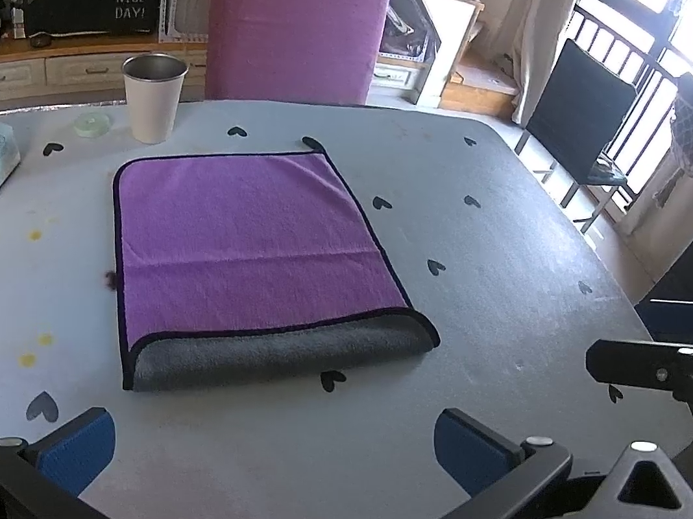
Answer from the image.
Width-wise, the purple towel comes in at 0.30 metres.
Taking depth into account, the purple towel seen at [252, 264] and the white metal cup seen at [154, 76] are 0.30 metres apart.
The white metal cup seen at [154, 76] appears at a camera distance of 0.57 metres.
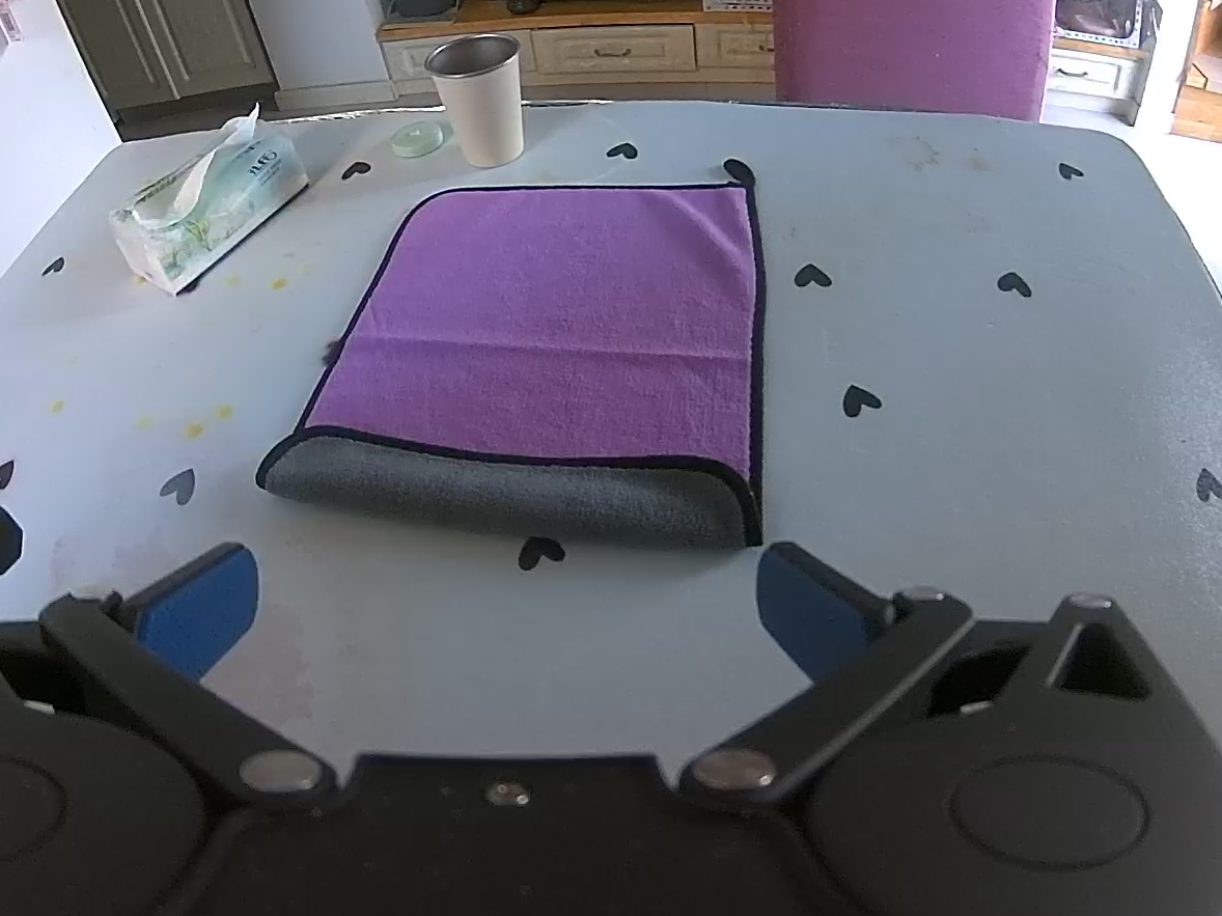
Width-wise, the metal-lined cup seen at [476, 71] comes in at 0.07 metres.
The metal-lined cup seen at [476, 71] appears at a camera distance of 0.66 metres.
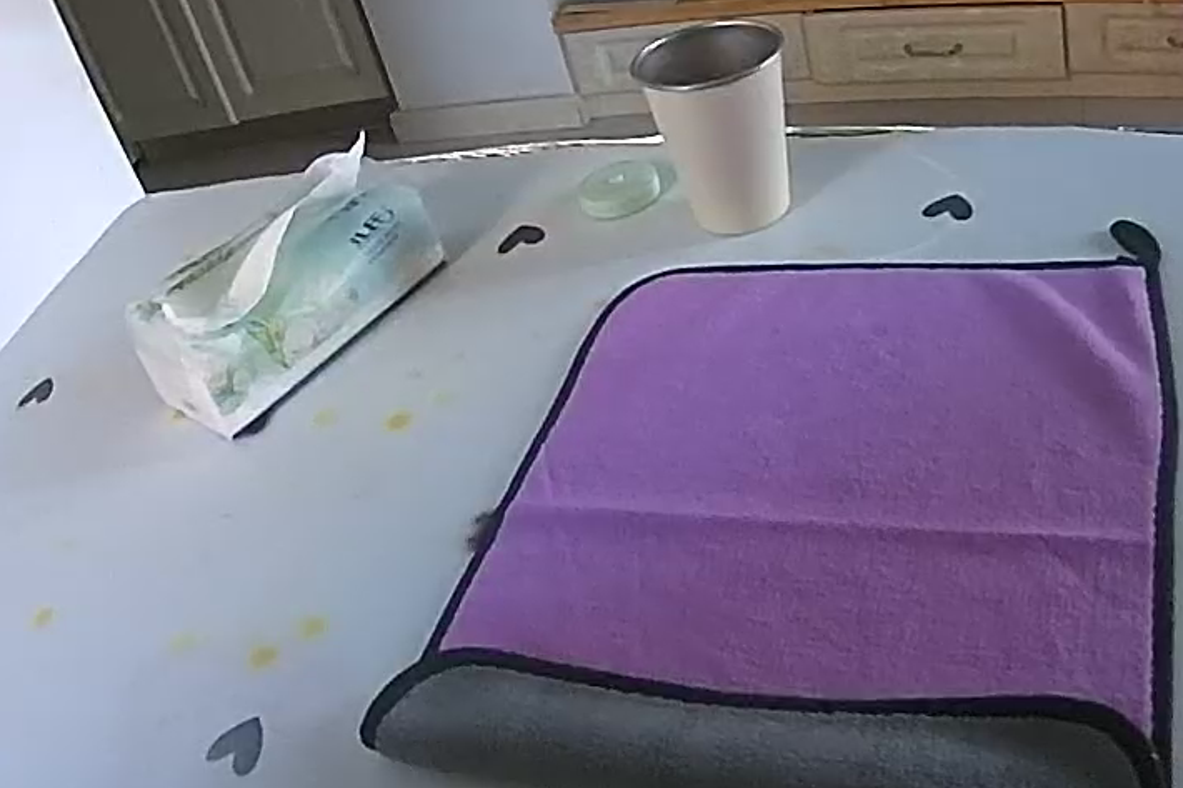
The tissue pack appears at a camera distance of 0.62 metres.
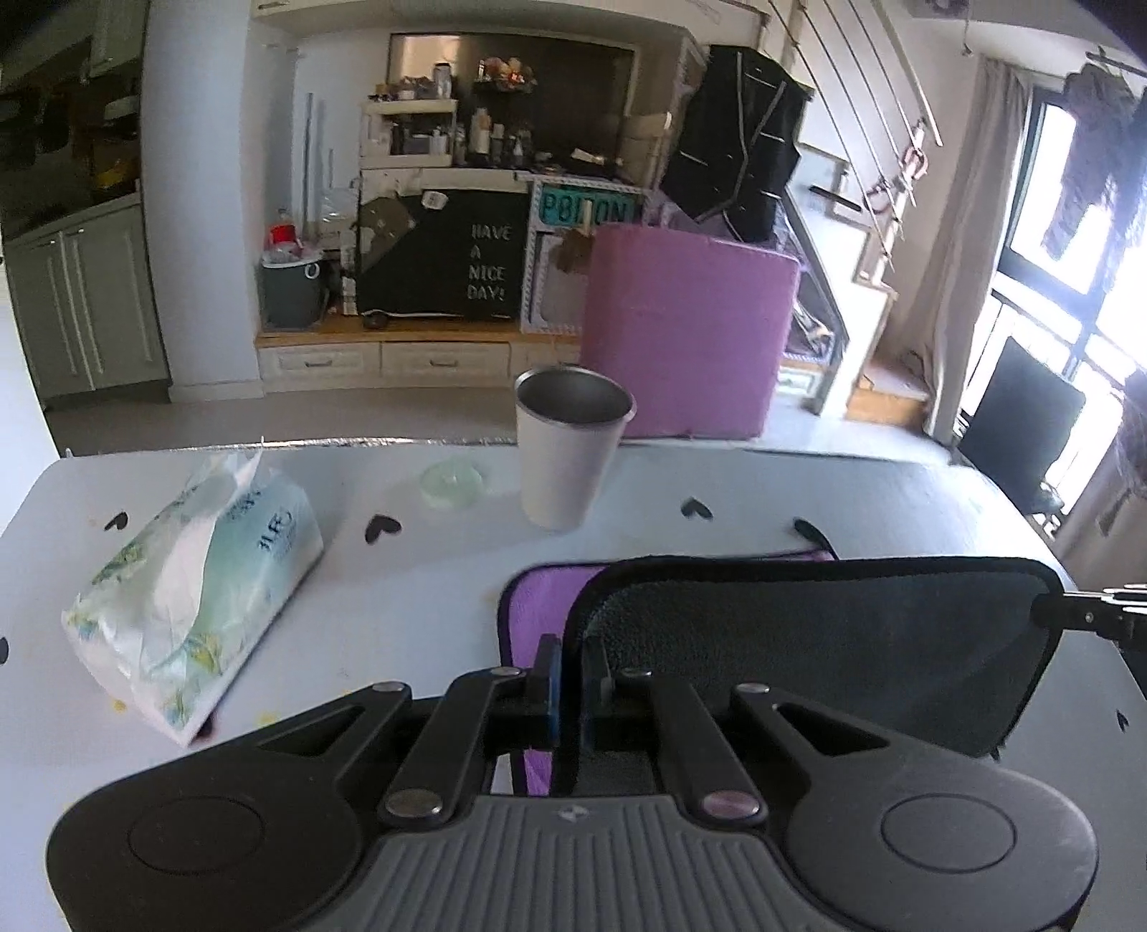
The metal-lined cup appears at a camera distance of 0.37 metres.
